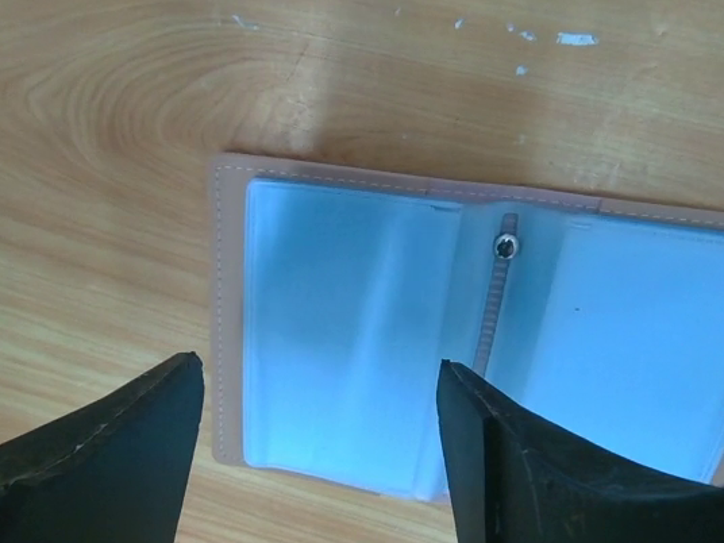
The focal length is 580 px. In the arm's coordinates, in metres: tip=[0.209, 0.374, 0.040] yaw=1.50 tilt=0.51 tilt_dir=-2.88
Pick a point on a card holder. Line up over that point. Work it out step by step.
Card holder: at (638, 330)
Where the gripper would land: (331, 338)
Offset right in the picture ≈ 0.081 m
Offset up in the picture ≈ 0.009 m
Picture right, in the arm's axes = (cos(yaw), sin(yaw)) = (cos(1.50), sin(1.50)) = (0.071, 0.997)
Picture up, in the arm's axes = (-sin(yaw), cos(yaw)) = (-0.997, 0.071)
Move = offset right × picture right + offset up × picture up = 0.081 × (0.071, 0.997) + 0.009 × (-0.997, 0.071) = (-0.003, 0.081) m
Target = tip + move = (0.209, 0.374) + (-0.003, 0.081) = (0.206, 0.455) m
Length of the move = √((-0.003)² + 0.081²) = 0.081 m
Lined up before moving (within 0.02 m)? 0.081 ≥ 0.02, so no
